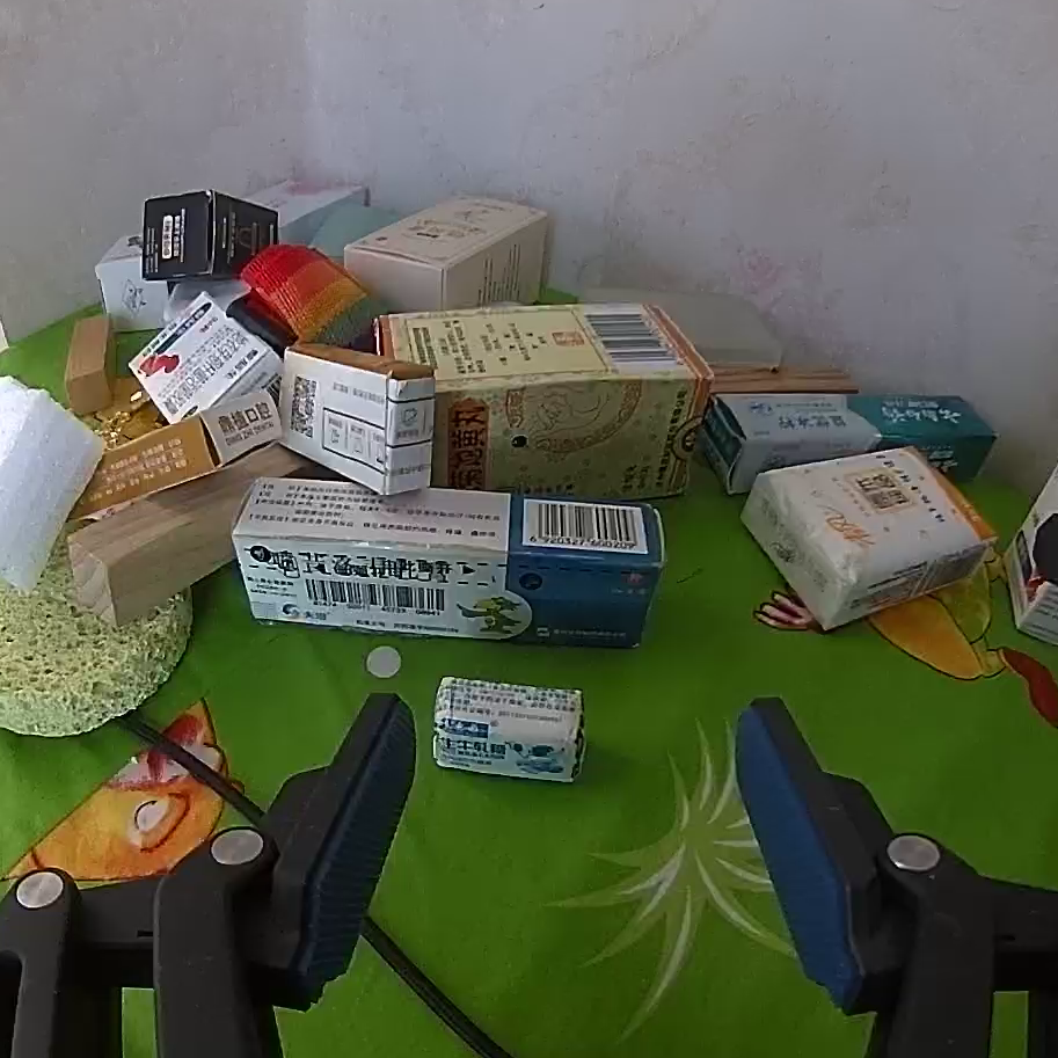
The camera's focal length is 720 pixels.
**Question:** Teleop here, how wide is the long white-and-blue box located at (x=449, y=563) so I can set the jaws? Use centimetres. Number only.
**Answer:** 4.0

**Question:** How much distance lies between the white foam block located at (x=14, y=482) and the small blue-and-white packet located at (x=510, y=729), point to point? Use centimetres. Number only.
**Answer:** 14.2

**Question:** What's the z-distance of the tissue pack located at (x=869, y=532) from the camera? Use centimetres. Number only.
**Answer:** 20.4

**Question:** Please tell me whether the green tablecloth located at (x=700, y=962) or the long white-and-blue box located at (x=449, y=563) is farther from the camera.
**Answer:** long white-and-blue box

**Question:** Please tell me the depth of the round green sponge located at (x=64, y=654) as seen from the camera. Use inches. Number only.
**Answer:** 5.8

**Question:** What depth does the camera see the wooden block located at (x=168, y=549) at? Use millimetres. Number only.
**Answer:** 163

